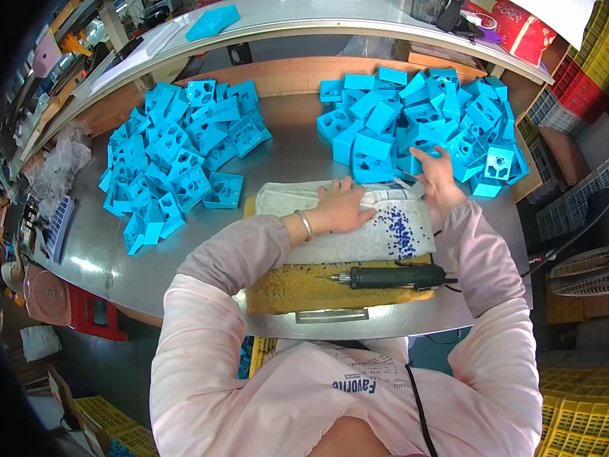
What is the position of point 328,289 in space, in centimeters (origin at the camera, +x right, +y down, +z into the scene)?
(4.4, 11.7, 44.2)

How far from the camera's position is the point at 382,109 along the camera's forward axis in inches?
19.99

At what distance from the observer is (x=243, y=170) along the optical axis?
0.588 metres

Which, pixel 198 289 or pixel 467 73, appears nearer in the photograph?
pixel 198 289

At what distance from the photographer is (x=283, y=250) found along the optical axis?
0.349 metres

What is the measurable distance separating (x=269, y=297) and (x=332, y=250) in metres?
0.153

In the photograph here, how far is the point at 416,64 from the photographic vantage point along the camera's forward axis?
1.576 feet

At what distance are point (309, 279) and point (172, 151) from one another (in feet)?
1.536

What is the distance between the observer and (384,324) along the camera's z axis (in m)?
0.418

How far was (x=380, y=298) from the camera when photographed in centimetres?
41.9

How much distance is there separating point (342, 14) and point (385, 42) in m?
0.361

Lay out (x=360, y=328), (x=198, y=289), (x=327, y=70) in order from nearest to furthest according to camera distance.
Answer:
(x=198, y=289) → (x=360, y=328) → (x=327, y=70)

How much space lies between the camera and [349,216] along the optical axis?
0.411 metres

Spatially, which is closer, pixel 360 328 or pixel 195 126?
pixel 360 328

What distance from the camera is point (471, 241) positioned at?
279 millimetres

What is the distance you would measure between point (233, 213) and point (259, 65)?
1.423 ft

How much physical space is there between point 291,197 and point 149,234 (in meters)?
0.373

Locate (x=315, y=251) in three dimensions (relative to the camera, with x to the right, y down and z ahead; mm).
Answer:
(21, 44, 445)

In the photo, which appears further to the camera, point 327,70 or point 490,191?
point 327,70

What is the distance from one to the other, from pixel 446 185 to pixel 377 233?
16.2cm

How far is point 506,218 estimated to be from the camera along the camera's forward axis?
45.0cm

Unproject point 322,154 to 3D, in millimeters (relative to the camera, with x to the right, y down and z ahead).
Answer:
(48, -208, 638)

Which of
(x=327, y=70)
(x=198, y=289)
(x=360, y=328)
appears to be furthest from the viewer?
(x=327, y=70)
